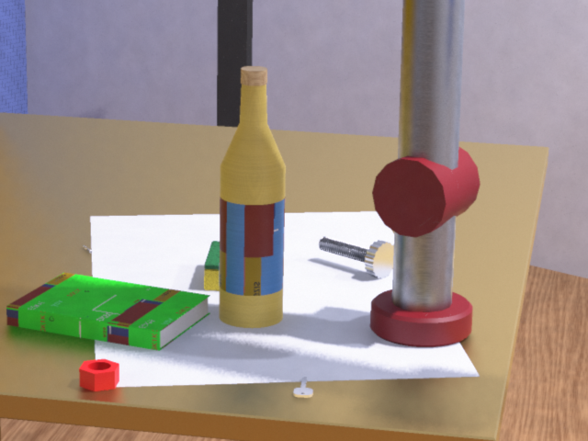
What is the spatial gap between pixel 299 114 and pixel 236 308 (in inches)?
131.06

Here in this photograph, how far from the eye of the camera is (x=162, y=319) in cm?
195.7

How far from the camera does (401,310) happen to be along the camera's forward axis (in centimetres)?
196.6

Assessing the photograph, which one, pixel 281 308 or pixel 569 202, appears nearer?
pixel 281 308

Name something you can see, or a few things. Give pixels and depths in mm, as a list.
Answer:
- bolt (370, 257): 2164 mm
- nut (99, 375): 1806 mm

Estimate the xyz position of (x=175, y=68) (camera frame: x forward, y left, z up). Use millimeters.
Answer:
(5571, 384, 495)

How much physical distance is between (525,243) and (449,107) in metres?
0.492

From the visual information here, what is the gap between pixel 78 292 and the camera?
203.9 cm

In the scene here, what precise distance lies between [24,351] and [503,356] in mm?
538

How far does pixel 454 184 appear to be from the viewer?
6.288ft

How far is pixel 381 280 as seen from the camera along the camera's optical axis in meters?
2.178

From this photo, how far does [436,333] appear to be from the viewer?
1.946m

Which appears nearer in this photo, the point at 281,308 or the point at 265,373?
the point at 265,373

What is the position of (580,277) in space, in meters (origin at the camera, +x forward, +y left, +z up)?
(4.804, -0.803, -0.161)

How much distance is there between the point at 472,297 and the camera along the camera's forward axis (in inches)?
83.64

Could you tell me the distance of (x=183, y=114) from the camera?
18.357ft

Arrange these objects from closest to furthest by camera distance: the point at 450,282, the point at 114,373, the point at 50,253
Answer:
the point at 114,373 → the point at 450,282 → the point at 50,253

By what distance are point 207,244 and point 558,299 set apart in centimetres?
246.3
